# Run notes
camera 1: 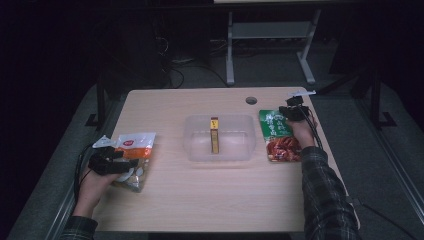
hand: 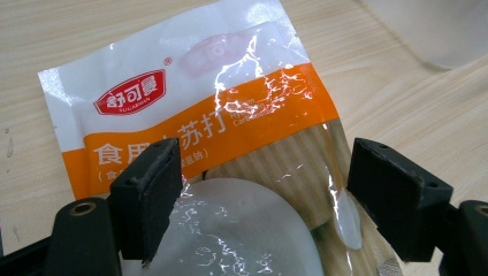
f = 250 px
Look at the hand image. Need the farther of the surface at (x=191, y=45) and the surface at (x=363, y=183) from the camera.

The surface at (x=191, y=45) is more distant.

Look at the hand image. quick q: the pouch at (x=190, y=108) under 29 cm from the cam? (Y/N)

Y.

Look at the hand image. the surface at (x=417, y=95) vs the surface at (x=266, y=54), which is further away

The surface at (x=417, y=95), I'd say.

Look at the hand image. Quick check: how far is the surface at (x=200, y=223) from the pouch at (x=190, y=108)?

I'd say 6.2 cm.

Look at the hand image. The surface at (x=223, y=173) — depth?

It's 12.9 cm away.

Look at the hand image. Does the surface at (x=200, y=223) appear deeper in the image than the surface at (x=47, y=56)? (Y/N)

N.

